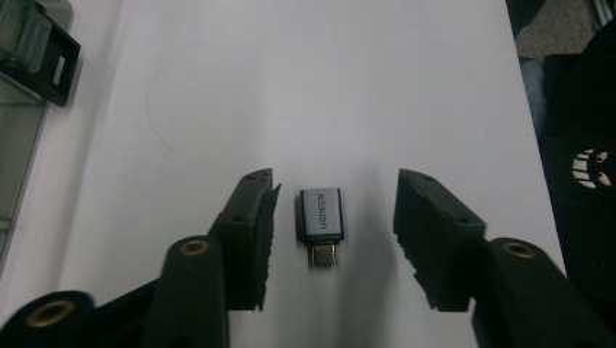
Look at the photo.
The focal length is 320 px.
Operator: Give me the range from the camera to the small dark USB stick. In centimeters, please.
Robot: 11.2 cm or so.
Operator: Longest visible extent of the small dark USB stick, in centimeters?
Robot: About 2.7 cm, I think.
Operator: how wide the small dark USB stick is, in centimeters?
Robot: About 1.4 cm, judging by the image.
